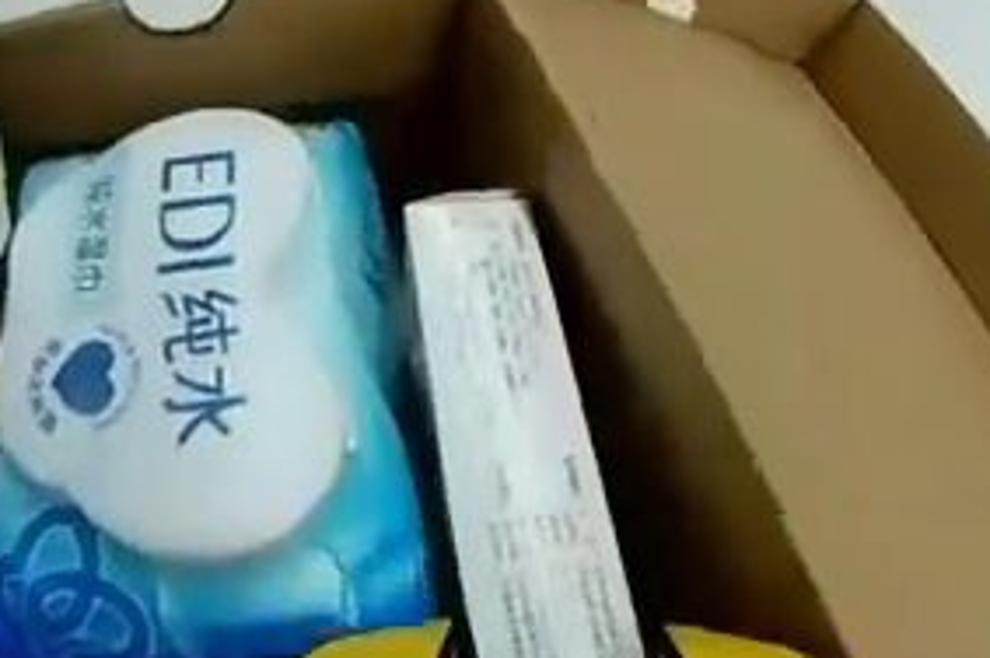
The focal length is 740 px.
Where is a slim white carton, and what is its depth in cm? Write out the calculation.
Pixel: (515, 467)
Edges: (443, 498), (597, 465)
Span in pixels = √((597 − 443)² + (498 − 465)²) = 157 px
Physical span ≈ 2.6 cm
Distance from the camera = focal length × physical span ÷ span in pixels = 740 × 2.6 ÷ 157 = 12.3 cm
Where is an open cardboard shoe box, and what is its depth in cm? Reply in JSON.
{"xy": [900, 362], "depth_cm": 15.3}
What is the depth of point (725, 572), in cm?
11.1
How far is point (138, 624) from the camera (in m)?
0.11
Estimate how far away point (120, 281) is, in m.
0.13
